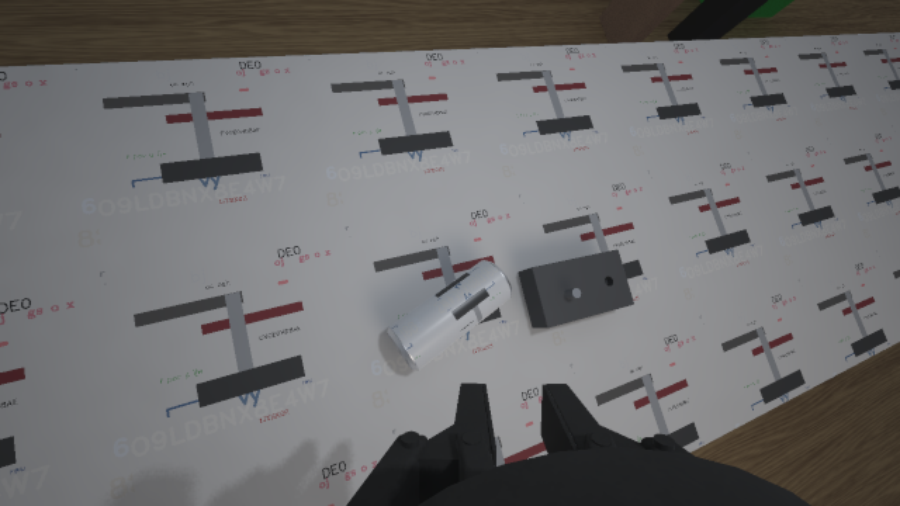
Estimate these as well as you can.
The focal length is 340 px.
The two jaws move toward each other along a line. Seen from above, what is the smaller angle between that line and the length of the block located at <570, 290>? 13°
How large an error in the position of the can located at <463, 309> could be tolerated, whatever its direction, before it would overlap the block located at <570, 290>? 3.2 cm
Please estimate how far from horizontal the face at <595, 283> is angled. 0°
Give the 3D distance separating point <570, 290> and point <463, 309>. 13.1 cm
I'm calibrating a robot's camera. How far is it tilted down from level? 71°
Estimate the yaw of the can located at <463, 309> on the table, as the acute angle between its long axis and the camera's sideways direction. 36°
